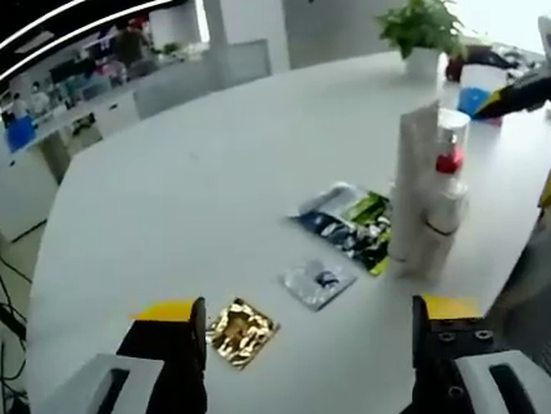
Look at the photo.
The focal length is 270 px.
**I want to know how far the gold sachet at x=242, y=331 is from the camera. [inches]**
Along the camera's viewing axis, the gold sachet at x=242, y=331 is 10.3 inches out.

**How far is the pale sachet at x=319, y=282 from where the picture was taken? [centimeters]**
The depth of the pale sachet at x=319, y=282 is 29.1 centimeters.

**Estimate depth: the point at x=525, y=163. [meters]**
The z-distance from the camera to the point at x=525, y=163 is 0.359 meters.

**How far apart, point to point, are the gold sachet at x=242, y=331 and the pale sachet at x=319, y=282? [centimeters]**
The Euclidean distance from the gold sachet at x=242, y=331 to the pale sachet at x=319, y=282 measures 9.9 centimeters.

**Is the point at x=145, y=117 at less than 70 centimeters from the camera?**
no

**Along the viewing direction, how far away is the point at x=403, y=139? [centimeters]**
Seen from the camera, the point at x=403, y=139 lies at a depth of 16.9 centimeters.

